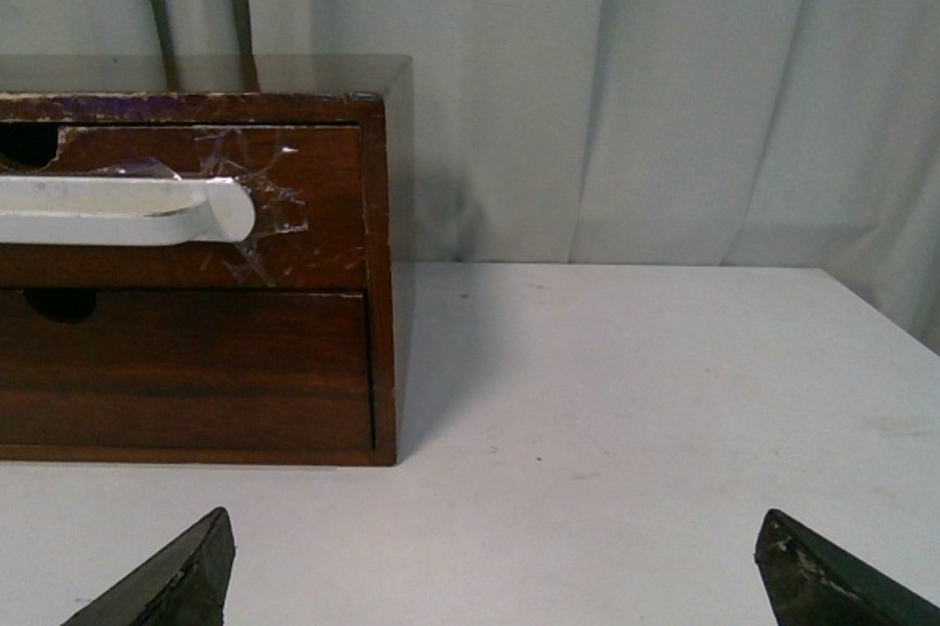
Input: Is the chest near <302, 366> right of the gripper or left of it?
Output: To line up with the chest near <302, 366>, the gripper must shift left.
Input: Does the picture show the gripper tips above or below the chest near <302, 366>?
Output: The gripper tips appear below the chest near <302, 366> in the picture.
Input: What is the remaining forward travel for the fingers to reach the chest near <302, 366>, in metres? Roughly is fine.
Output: Counting only the direction the gripper points, the chest near <302, 366> is ahead of the jaw tips by 0.23 m.
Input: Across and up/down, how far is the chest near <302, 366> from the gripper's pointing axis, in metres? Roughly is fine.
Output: To line the gripper up with the chest near <302, 366> in its own frame, it should move 0.08 m left and 0.10 m down.
